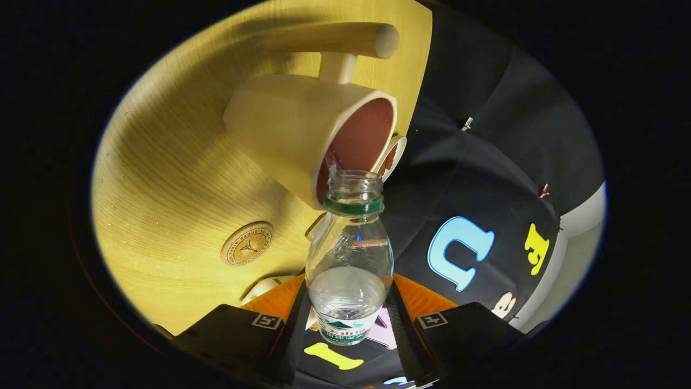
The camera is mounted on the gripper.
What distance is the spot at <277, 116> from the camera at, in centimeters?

6.9 cm

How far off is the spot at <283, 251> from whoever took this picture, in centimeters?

33.2 cm

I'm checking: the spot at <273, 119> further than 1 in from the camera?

yes

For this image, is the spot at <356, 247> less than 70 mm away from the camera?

no

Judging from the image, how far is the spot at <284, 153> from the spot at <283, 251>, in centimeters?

31.5 cm

